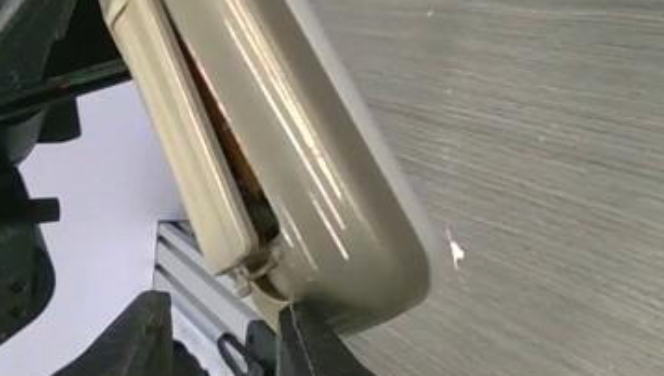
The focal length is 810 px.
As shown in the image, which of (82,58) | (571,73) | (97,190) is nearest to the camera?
(82,58)

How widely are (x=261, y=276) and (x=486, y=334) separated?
0.278 metres

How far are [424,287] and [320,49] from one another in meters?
0.045

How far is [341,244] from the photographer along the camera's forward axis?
13.8cm

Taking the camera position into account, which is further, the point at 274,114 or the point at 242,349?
the point at 242,349

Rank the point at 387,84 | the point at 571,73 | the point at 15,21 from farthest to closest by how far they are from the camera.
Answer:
the point at 387,84 → the point at 571,73 → the point at 15,21

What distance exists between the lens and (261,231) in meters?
0.151

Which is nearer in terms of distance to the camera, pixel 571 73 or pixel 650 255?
pixel 650 255

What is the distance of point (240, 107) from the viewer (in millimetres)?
144

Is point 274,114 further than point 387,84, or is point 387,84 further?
point 387,84

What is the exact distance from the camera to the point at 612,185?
1.143 feet

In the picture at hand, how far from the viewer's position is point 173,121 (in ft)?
0.512

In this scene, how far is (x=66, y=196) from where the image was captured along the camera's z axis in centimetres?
72.4

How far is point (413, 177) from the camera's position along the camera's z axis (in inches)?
17.95

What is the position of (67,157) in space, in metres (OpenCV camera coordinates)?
(-0.243, -0.028, 0.717)

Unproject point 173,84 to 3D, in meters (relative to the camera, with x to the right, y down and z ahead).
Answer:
(-0.030, -0.020, 0.152)

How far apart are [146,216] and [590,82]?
1.685ft

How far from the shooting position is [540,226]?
38.1 cm

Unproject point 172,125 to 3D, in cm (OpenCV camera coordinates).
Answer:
(-3.2, -1.2, 15.7)

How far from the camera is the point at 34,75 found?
188 mm

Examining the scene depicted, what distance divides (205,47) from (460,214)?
0.971ft

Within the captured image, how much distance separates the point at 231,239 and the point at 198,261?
1.844 feet

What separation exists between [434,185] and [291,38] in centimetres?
30.9
